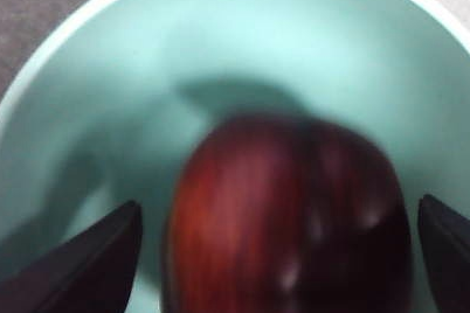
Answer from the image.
Ignoring sideways offset, the teal bowl at 249,2 is ahead of the fingertips along the approach axis by 3cm.
The plum at 285,250 lies roughly 2cm from the fingertips.
The planar move that aligns the end effector with the teal bowl at 249,2 is 1cm left and 4cm up.
